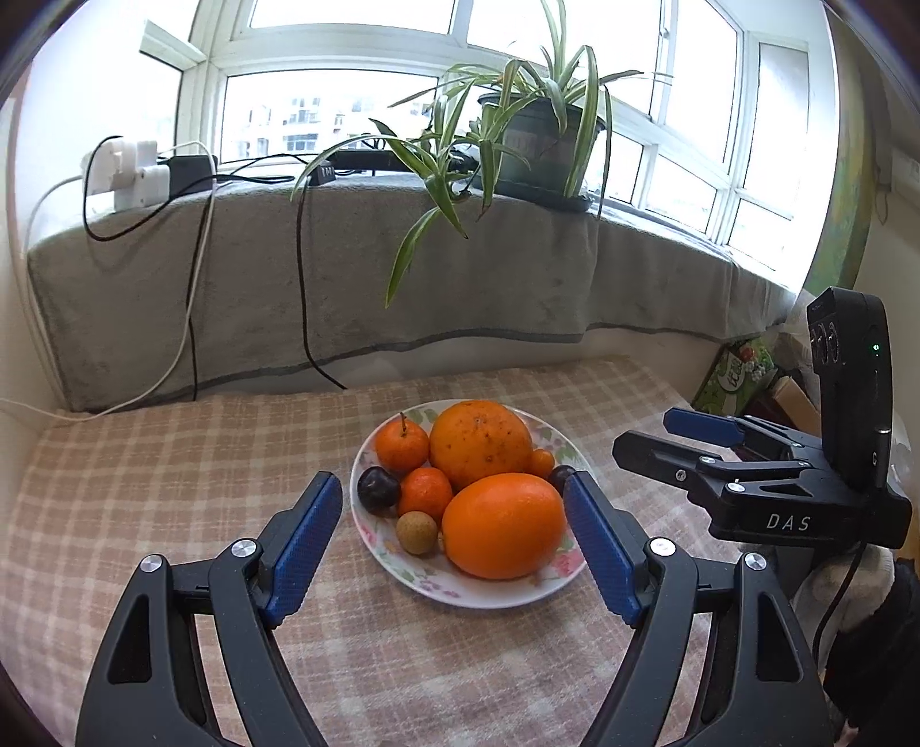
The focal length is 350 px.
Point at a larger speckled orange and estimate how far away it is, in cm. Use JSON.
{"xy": [480, 443], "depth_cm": 23.2}
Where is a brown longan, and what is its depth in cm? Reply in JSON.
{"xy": [417, 533], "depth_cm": 19.0}
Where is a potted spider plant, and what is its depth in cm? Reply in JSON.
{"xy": [535, 144], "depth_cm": 29.9}
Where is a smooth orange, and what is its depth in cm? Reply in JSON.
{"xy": [503, 526], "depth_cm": 17.9}
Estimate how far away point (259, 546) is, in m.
0.072
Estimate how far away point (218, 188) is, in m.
0.227
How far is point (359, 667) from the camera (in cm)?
14.7
